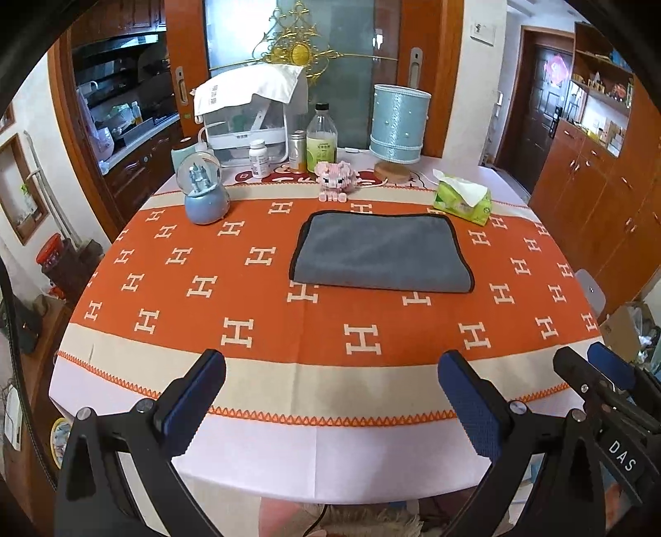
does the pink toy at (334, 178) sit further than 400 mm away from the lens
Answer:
Yes
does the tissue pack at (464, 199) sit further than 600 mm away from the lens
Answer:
No
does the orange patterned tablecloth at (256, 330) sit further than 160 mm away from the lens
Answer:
Yes
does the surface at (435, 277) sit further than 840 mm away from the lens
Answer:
No
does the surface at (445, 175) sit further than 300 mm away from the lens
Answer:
Yes
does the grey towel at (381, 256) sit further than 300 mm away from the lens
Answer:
Yes
